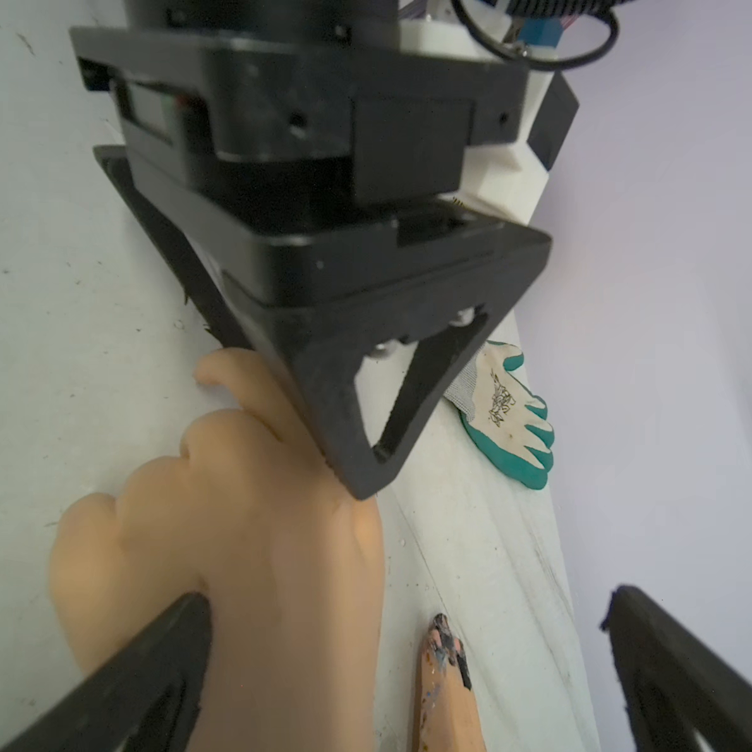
Question: Does the teal glove at (503,414) sit on the left-hand side of the gripper in this picture? Return a boolean.
Answer: false

Question: Tool tip moves 40 cm along its heading. Still short of the teal glove at (503,414) afterwards? Return a boolean.
Answer: false

